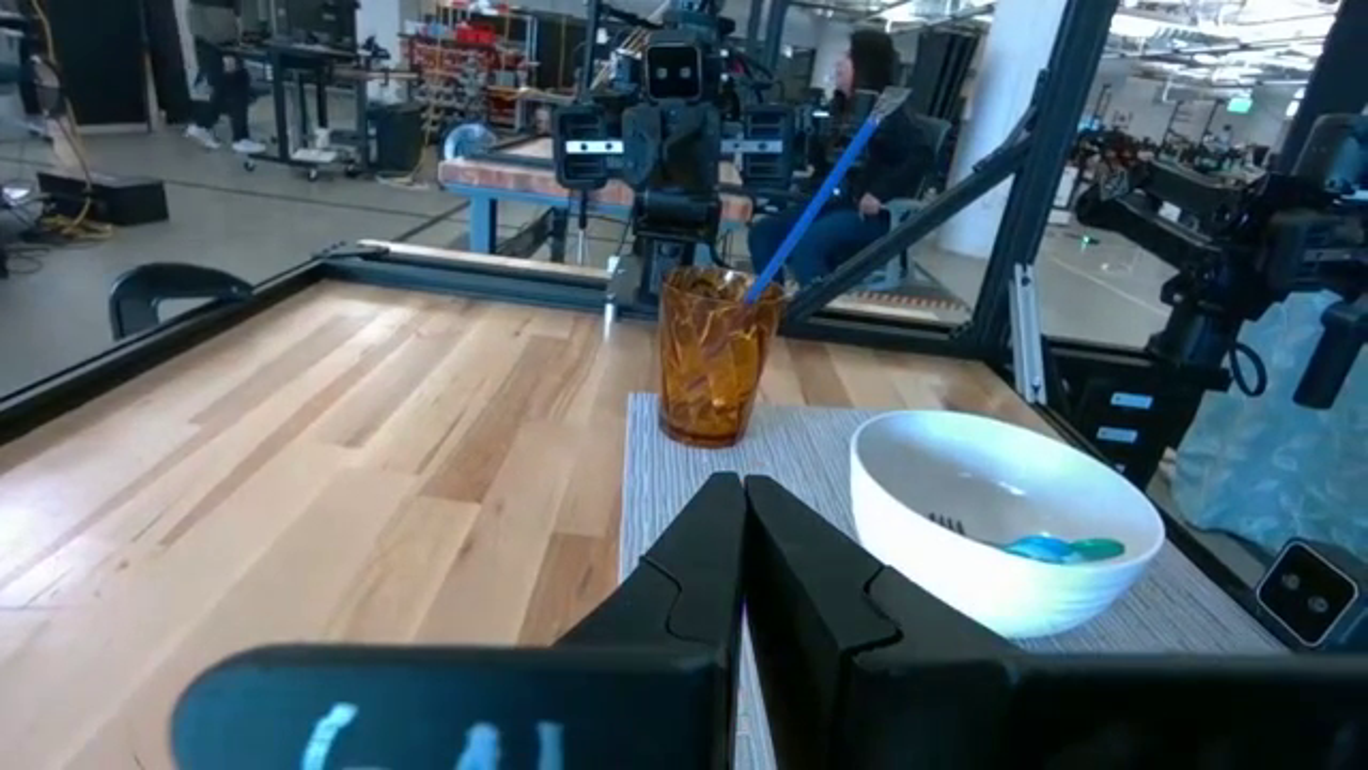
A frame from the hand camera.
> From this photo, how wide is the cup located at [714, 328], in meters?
Roughly 0.077 meters.
